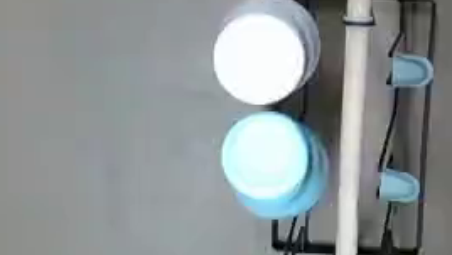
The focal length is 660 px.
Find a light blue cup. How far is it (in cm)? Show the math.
Location: (275, 161)
Edges: (233, 187), (317, 140)
Span in pixels = sqrt((317 - 233)**2 + (187 - 140)**2) = 96 px
True span ~ 6.4 cm
Distance = focal length * true span / span in pixels = 660 * 6.4 / 96 = 44.0 cm
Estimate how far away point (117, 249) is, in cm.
61.2
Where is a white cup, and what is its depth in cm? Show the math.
Location: (267, 49)
Edges: (229, 13), (301, 84)
Span in pixels = sqrt((301 - 229)**2 + (84 - 13)**2) = 101 px
True span ~ 6.3 cm
Distance = focal length * true span / span in pixels = 660 * 6.3 / 101 = 41.2 cm
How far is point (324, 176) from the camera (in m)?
0.489
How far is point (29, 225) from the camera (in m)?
0.614
